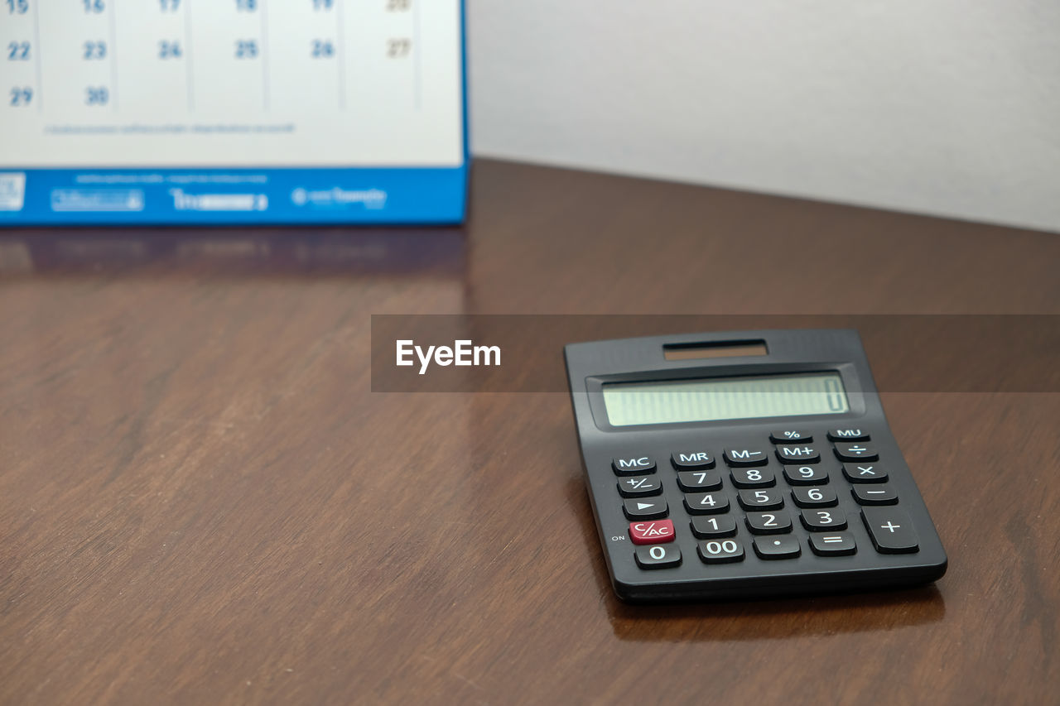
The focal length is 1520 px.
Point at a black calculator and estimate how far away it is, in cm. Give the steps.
Location: (746, 465)
Edge pixels: (575, 411), (934, 529)
Size in the image = sqrt((934 - 575)**2 + (529 - 411)**2) = 378 px
True size ~ 12.0 cm
Distance from the camera = focal length * true size / size in the image = 1520 * 12.0 / 378 = 48.3 cm
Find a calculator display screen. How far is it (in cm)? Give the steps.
Location: (724, 400)
Edge pixels: (605, 404), (845, 393)
Size in the image = sqrt((845 - 605)**2 + (404 - 393)**2) = 240 px
True size ~ 8.1 cm
Distance from the camera = focal length * true size / size in the image = 1520 * 8.1 / 240 = 51.3 cm
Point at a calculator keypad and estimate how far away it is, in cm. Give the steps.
Location: (764, 501)
Edge pixels: (623, 505), (896, 494)
Size in the image = sqrt((896 - 623)**2 + (505 - 494)**2) = 273 px
True size ~ 8.5 cm
Distance from the camera = focal length * true size / size in the image = 1520 * 8.5 / 273 = 47.3 cm
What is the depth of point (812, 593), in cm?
45.7
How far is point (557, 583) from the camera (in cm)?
46.8
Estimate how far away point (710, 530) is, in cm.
46.0
